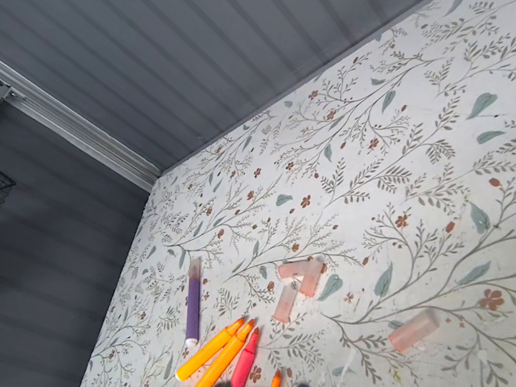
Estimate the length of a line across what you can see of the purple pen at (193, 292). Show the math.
Real size ≈ 13.6 cm
Edge pixels: (192, 347), (195, 257)
Size in the image = √((195 − 192)² + (347 − 257)²) = 90 px
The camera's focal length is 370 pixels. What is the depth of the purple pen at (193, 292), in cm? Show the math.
Depth = focal length × real size ÷ size in the image = 370 × 13.6 ÷ 90 = 55.9 cm
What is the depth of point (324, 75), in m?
0.598
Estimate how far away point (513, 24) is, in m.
0.381
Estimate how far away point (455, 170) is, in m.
0.348
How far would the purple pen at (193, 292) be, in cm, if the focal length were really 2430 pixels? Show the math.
Depth = focal length × real size ÷ size in the image = 2430 × 13.6 ÷ 90 = 367.2 cm
